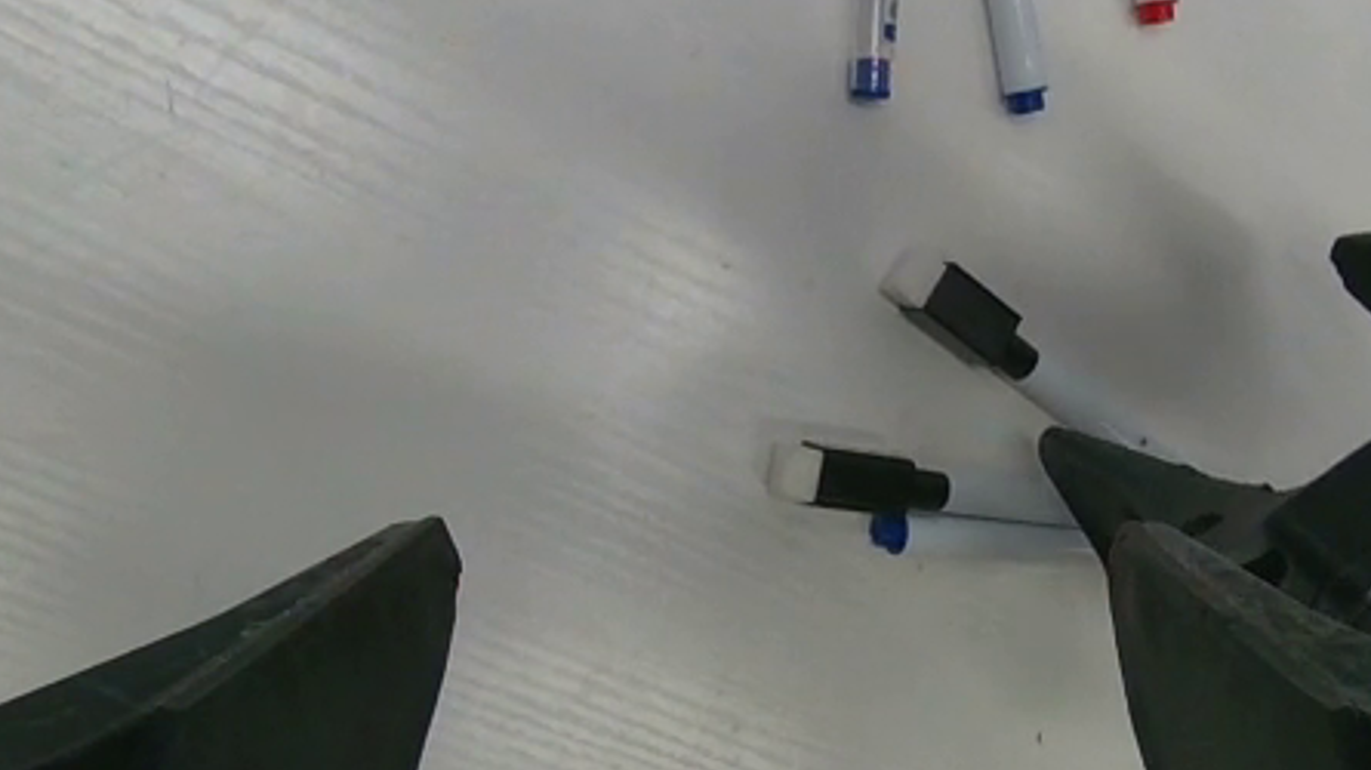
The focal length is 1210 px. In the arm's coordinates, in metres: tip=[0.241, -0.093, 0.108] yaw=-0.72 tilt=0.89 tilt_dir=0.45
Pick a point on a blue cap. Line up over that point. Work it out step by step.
Blue cap: pixel (870, 84)
Where the gripper would land: (581, 457)
Offset right in the image ≈ 0.060 m
Offset up in the image ≈ 0.075 m
Image right, in the arm's axes = (cos(yaw), sin(yaw)) = (cos(-0.72), sin(-0.72)) = (0.752, -0.659)
Image up, in the arm's axes = (-sin(yaw), cos(yaw)) = (0.659, 0.752)
Move = offset right · image right + offset up · image up = 0.060 · (0.752, -0.659) + 0.075 · (0.659, 0.752) = (0.095, 0.017) m
Target = tip + move = (0.241, -0.093) + (0.095, 0.017) = (0.336, -0.076) m
Distance to move = √(0.095² + 0.017²) = 0.097 m
Lined up to begin with (within 0.02 m)? 0.097 ≥ 0.02, so no
